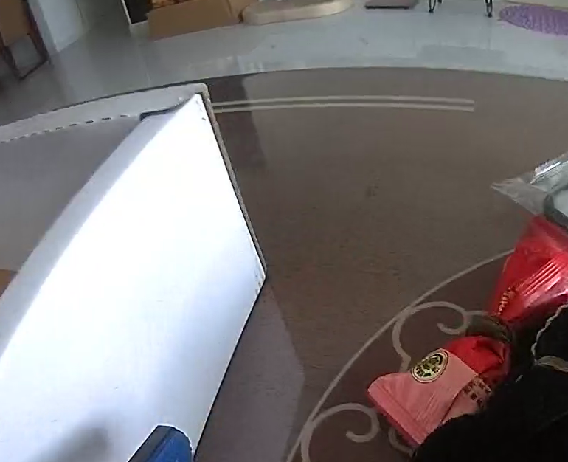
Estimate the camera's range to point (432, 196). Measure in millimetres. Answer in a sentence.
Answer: Point (432, 196) appears at a camera distance of 236mm.
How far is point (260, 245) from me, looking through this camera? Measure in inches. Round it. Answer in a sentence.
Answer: From where the picture was taken, point (260, 245) is about 9in away.
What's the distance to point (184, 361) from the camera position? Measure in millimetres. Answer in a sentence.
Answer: Point (184, 361) has a depth from the camera of 157mm.
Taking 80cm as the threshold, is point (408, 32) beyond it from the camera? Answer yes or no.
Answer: Yes
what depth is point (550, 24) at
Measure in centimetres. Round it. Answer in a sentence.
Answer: Point (550, 24) lies at roughly 178cm from the camera.
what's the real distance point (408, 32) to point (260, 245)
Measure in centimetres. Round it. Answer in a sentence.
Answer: The real-world distance between point (408, 32) and point (260, 245) is approximately 196cm.
